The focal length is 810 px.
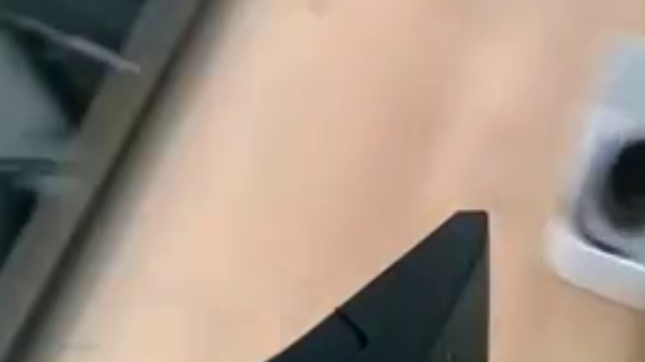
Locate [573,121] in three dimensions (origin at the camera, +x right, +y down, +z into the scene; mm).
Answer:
(163, -38, 508)

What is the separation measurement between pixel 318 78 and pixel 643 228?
0.227 m

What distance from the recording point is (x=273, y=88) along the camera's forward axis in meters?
0.516

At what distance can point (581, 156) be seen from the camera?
49.8cm

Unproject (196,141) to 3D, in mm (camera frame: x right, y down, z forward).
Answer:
(-71, -25, 504)

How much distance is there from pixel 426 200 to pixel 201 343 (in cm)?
14.5

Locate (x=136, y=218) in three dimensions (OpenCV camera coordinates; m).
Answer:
(-0.099, 0.019, 0.487)

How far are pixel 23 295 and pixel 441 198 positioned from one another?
8.80 inches

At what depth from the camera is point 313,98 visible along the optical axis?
0.514 meters

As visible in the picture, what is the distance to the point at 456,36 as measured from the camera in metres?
0.531

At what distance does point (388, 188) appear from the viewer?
493 millimetres

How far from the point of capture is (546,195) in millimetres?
489

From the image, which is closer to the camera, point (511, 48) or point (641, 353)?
point (641, 353)

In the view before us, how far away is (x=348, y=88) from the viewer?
1.694ft

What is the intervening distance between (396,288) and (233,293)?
1.298ft

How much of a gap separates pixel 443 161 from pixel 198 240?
148 millimetres

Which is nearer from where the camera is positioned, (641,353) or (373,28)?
(641,353)

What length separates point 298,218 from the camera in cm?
48.7

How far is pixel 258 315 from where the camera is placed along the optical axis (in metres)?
0.467

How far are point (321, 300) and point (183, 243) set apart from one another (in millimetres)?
82
